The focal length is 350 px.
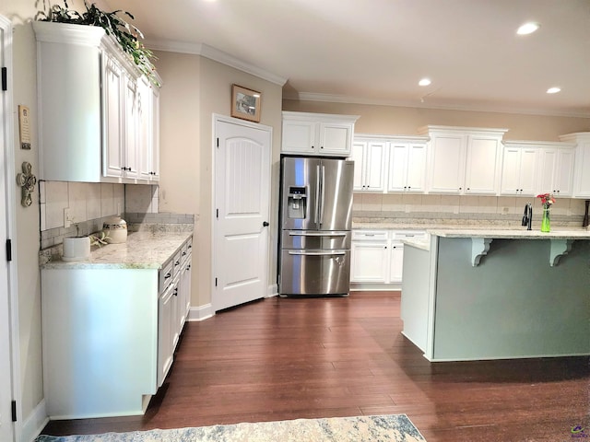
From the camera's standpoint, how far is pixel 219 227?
12.3ft

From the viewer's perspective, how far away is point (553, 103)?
514 cm

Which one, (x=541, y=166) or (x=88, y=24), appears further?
(x=541, y=166)

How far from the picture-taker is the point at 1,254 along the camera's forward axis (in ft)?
5.26

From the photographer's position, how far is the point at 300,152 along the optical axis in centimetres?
450

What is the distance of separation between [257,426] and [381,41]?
10.5 ft

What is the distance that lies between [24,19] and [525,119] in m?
6.30

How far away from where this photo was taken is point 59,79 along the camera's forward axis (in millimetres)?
1894

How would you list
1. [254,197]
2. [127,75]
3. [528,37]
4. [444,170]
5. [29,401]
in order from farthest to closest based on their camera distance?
[444,170] > [254,197] > [528,37] > [127,75] > [29,401]

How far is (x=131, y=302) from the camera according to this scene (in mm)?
2010

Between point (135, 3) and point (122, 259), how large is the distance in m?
1.97

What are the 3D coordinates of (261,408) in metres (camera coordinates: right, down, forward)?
(-0.21, 1.15, 2.15)

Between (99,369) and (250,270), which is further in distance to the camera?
(250,270)

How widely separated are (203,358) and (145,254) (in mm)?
1032

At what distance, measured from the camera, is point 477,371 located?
272 centimetres

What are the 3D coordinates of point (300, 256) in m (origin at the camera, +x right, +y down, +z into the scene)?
(0.08, 0.45, 4.45)

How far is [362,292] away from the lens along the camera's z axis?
486 centimetres

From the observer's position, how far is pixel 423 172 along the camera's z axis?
5.05m

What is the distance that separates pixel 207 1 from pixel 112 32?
2.75 feet

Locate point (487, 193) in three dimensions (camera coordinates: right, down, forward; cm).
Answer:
(286, -40, 524)

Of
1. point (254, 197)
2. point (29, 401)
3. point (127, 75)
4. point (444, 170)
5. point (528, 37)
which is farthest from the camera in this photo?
point (444, 170)

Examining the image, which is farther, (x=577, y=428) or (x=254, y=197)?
(x=254, y=197)

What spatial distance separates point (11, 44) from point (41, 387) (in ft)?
5.80
